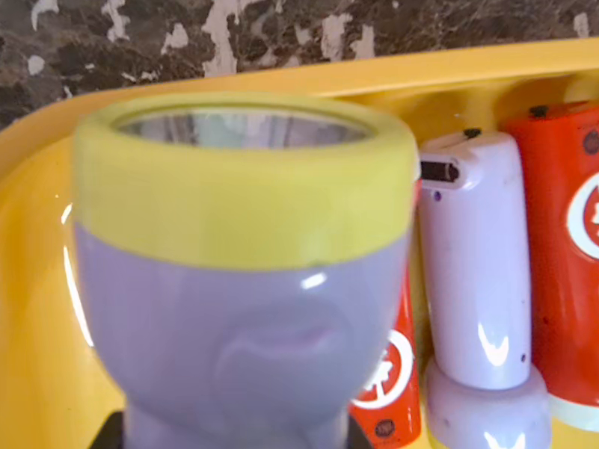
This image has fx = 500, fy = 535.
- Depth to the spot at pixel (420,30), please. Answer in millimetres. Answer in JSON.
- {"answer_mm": 200}
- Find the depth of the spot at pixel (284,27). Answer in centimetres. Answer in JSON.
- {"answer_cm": 18.4}
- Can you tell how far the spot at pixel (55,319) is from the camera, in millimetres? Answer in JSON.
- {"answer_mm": 187}
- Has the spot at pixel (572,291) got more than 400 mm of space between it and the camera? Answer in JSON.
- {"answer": false}
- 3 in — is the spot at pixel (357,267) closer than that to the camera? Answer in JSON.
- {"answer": true}
